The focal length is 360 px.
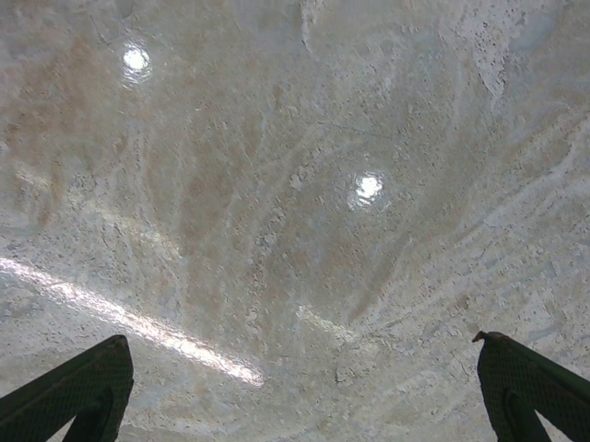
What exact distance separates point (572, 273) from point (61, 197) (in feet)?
0.718

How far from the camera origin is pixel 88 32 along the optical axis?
13.2 centimetres

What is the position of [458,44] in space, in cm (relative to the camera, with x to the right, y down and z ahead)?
(6.3, -7.0, 14.2)

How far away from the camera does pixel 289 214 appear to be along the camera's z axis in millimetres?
147

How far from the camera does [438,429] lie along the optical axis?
16.7 cm

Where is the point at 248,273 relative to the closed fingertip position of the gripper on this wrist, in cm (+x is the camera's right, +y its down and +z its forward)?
(-2.3, -1.3, 5.5)

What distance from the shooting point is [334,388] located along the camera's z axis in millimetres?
160

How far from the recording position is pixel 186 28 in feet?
0.440

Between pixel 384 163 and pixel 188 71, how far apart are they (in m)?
0.084

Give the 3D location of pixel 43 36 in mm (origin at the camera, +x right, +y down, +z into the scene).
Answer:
(-93, -68, 131)

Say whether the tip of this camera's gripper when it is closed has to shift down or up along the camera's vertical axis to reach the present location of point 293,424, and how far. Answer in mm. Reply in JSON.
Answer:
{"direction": "down", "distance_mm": 56}

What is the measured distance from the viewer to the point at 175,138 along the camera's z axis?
14.0 centimetres

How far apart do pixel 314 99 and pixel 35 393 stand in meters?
0.122

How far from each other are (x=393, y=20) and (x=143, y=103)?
101mm

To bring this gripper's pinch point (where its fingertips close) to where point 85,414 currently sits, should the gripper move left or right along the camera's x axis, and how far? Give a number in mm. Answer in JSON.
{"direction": "left", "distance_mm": 50}

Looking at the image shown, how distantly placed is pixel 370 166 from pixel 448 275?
59mm

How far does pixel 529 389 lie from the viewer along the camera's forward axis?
0.075m

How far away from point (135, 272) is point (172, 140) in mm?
55

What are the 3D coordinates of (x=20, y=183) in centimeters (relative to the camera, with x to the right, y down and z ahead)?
(-10.7, -1.5, 13.8)

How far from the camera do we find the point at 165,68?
0.445ft

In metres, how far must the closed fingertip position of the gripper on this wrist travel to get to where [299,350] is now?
0.065

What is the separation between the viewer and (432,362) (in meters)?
0.162
